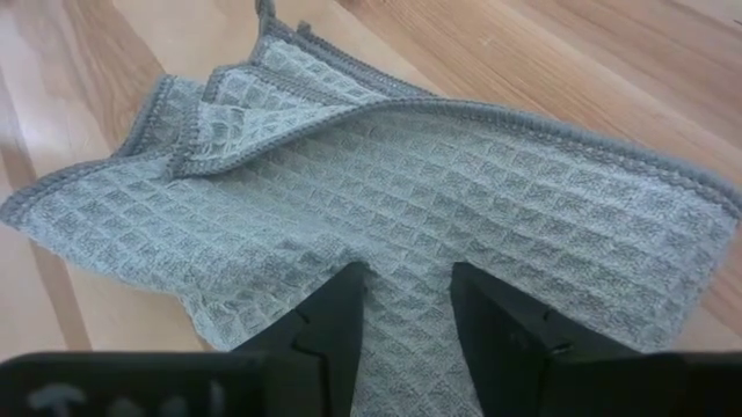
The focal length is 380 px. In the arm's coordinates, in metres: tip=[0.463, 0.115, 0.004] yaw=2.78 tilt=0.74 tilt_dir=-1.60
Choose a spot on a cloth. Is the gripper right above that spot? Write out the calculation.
Cloth: at (406, 313)
Going straight down, the gripper lands at: (413, 277)
Gap right in the image ≈ -0.003 m
Gap up in the image ≈ -0.010 m
Image right, in the arm's axes = (cos(yaw), sin(yaw)) = (cos(2.78), sin(2.78)) = (-0.935, 0.354)
Image up, in the arm's axes = (-sin(yaw), cos(yaw)) = (-0.354, -0.935)
Move = gap right × image right + gap up × image up = -0.003 × (-0.935, 0.354) + (-0.010) × (-0.354, -0.935) = (0.006, 0.008) m
New position = tip + move = (0.463, 0.115) + (0.006, 0.008) = (0.469, 0.123) m
Distance to move = √(0.006² + 0.008²) = 0.010 m
Lined up (within 0.02 m)? 0.010 < 0.02, so yes
